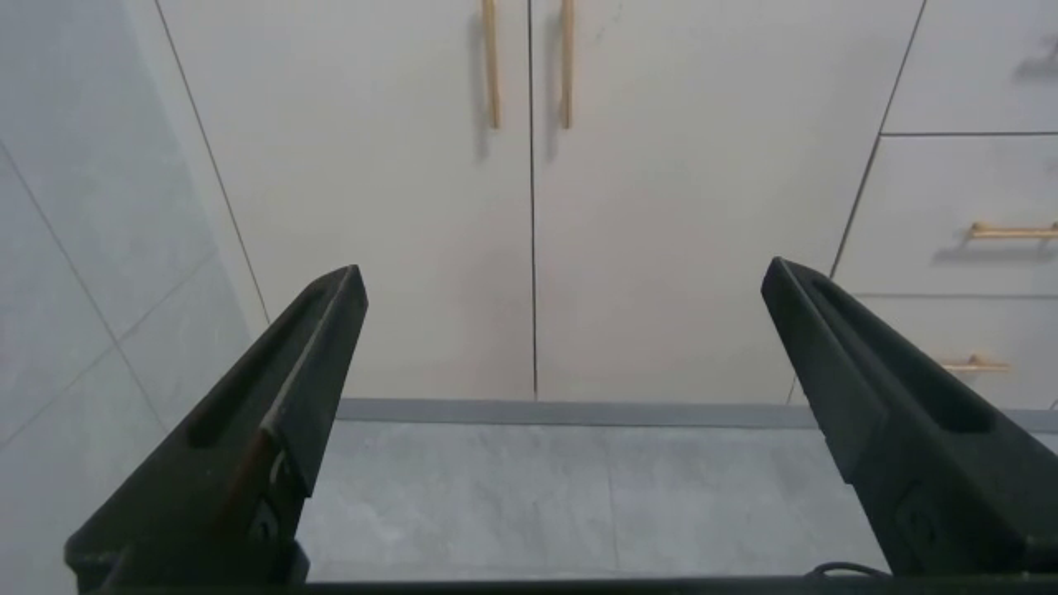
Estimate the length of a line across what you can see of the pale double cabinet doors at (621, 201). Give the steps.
True span ≈ 80.0 cm
Endpoints: (230, 201), (852, 201)
Apparent span = 852 - 230 = 622 px
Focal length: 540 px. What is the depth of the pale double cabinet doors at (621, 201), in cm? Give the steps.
Distance from the camera = focal length × true span / apparent span = 540 × 80.0 / 622 = 69.5 cm
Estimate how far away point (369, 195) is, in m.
0.693
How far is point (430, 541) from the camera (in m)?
0.840
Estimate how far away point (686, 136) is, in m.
0.639
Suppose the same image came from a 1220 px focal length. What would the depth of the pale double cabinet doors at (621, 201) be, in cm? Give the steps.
Distance from the camera = focal length × true span / apparent span = 1220 × 80.0 / 622 = 156.9 cm
